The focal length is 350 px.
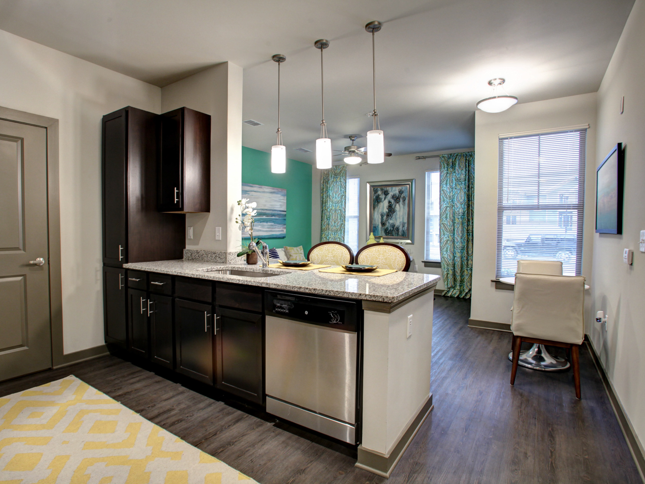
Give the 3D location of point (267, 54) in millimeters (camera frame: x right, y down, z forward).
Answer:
(-479, -1605, 2964)

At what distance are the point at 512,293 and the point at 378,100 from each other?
2.77m

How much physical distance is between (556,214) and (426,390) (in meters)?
2.97

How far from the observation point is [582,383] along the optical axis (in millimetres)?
2874

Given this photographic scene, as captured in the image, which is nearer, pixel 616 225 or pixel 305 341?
pixel 305 341

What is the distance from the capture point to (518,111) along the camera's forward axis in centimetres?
421

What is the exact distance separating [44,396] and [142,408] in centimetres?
76

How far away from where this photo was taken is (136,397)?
2.39m

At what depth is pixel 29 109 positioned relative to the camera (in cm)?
270

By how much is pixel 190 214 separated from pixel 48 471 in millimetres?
2224

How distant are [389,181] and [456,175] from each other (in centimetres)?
137

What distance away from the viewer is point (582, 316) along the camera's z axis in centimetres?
271

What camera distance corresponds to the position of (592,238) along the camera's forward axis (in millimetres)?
3899

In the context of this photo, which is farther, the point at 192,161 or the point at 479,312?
the point at 479,312

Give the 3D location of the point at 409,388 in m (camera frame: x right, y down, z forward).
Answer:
(0.48, 0.82, 1.97)

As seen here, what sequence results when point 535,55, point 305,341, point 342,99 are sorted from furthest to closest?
point 342,99, point 535,55, point 305,341

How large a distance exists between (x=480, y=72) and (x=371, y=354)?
2974 millimetres

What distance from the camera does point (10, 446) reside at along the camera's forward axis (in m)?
1.81

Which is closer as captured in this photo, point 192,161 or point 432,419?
point 432,419

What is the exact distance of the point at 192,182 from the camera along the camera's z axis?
3.06m

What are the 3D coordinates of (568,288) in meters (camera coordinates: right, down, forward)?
(1.85, 0.35, 2.71)

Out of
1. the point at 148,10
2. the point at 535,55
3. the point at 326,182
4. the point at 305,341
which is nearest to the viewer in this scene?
the point at 305,341

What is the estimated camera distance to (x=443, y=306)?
570 centimetres
